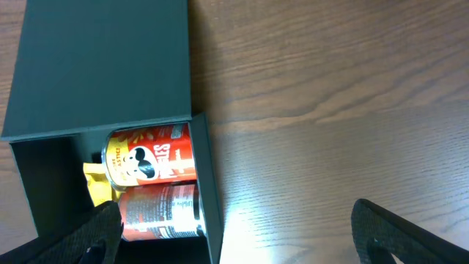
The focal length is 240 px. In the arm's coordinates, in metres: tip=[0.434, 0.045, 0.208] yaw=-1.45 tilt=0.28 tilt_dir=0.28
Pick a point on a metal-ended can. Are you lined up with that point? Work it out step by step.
Metal-ended can: pixel (147, 156)
Going straight down, the gripper lands at: (240, 131)
Error right in the picture ≈ -0.098 m
Error up in the picture ≈ -0.016 m
Picture right, in the arm's axes = (cos(yaw), sin(yaw)) = (cos(-1.45), sin(-1.45)) = (0.121, -0.993)
Picture up, in the arm's axes = (-sin(yaw), cos(yaw)) = (0.993, 0.121)
Move = error right × picture right + error up × picture up = -0.098 × (0.121, -0.993) + (-0.016) × (0.993, 0.121) = (-0.028, 0.095) m
New position = tip + move = (0.434, 0.045) + (-0.028, 0.095) = (0.406, 0.140) m
Distance to move = √((-0.028)² + 0.095²) = 0.099 m
Lined up (within 0.02 m)? 0.099 ≥ 0.02, so no
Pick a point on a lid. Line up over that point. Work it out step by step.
Lid: pixel (101, 78)
Going straight down, the gripper lands at: (240, 131)
Error right in the picture ≈ -0.147 m
Error up in the picture ≈ 0.065 m
Picture right, in the arm's axes = (cos(yaw), sin(yaw)) = (cos(-1.45), sin(-1.45)) = (0.121, -0.993)
Picture up, in the arm's axes = (-sin(yaw), cos(yaw)) = (0.993, 0.121)
Move = error right × picture right + error up × picture up = -0.147 × (0.121, -0.993) + 0.065 × (0.993, 0.121) = (0.047, 0.154) m
New position = tip + move = (0.434, 0.045) + (0.047, 0.154) = (0.481, 0.199) m
Distance to move = √(0.047² + 0.154²) = 0.161 m
Lined up before the move (within 0.02 m)? 0.161 ≥ 0.02, so no
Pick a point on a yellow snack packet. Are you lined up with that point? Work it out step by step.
Yellow snack packet: pixel (103, 193)
Going straight down, the gripper lands at: (240, 131)
Error right in the picture ≈ -0.175 m
Error up in the picture ≈ -0.079 m
Picture right, in the arm's axes = (cos(yaw), sin(yaw)) = (cos(-1.45), sin(-1.45)) = (0.121, -0.993)
Picture up, in the arm's axes = (-sin(yaw), cos(yaw)) = (0.993, 0.121)
Move = error right × picture right + error up × picture up = -0.175 × (0.121, -0.993) + (-0.079) × (0.993, 0.121) = (-0.100, 0.164) m
New position = tip + move = (0.434, 0.045) + (-0.100, 0.164) = (0.334, 0.209) m
Distance to move = √((-0.100)² + 0.164²) = 0.192 m
Lined up (within 0.02 m)? 0.192 ≥ 0.02, so no
